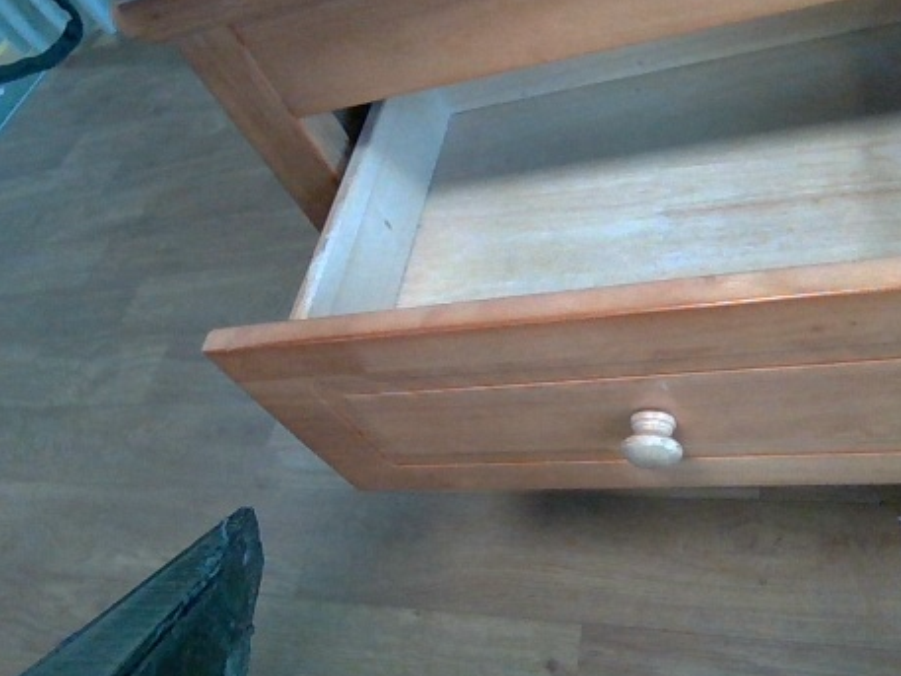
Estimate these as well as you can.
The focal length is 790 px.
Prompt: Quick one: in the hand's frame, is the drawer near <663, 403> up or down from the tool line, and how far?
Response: Down by 4.2 inches

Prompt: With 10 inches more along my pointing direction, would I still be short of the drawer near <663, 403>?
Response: No

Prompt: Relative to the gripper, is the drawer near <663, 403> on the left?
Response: No

